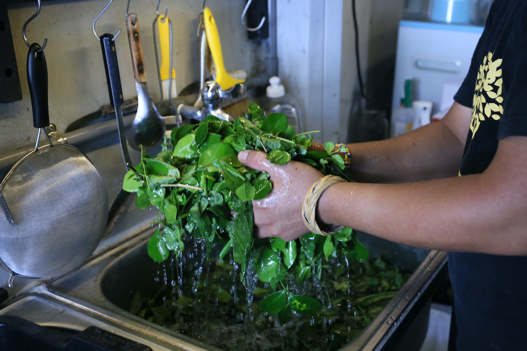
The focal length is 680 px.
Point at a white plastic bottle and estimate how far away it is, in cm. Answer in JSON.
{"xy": [403, 113], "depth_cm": 181.5}
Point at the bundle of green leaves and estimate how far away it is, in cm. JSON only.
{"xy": [230, 188], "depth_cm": 98.4}
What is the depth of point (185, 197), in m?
1.024
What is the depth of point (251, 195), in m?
0.991
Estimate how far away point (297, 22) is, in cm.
157.6
